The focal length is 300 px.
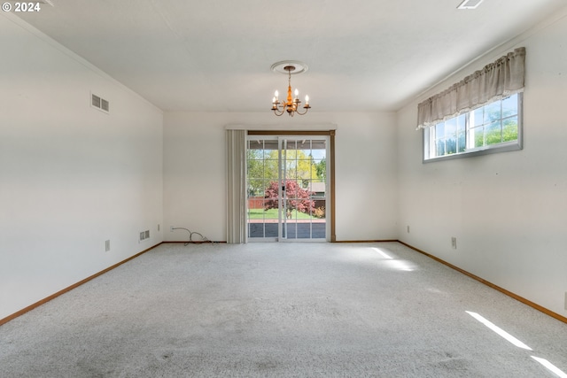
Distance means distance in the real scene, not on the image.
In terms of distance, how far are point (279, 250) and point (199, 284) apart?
6.50 ft

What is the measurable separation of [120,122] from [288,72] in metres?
2.51

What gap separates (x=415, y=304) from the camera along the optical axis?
280 cm

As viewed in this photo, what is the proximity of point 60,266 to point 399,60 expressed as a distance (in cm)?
432

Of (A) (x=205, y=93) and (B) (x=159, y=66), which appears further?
(A) (x=205, y=93)

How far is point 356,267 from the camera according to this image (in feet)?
13.3

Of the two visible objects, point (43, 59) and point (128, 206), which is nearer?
point (43, 59)

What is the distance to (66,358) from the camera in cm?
193

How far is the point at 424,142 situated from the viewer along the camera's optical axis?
4828mm

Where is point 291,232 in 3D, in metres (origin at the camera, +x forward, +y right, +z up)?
(5.90, 0.15, -0.86)

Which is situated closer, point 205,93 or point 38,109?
point 38,109

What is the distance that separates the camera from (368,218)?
19.3 ft

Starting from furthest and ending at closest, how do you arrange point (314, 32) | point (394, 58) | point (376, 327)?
point (394, 58) → point (314, 32) → point (376, 327)

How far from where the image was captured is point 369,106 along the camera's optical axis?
5.49 meters

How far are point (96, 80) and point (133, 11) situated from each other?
5.30 feet

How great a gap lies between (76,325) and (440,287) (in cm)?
348

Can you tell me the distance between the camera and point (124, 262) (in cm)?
431

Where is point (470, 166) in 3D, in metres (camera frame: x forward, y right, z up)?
(3.63, 2.28, 0.27)

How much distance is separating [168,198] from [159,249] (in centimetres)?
103

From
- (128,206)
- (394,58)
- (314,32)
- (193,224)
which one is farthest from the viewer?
(193,224)

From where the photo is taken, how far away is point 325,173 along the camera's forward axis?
5.89 meters

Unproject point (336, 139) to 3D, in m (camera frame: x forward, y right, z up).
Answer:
(5.84, 1.03, 0.97)

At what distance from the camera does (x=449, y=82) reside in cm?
406
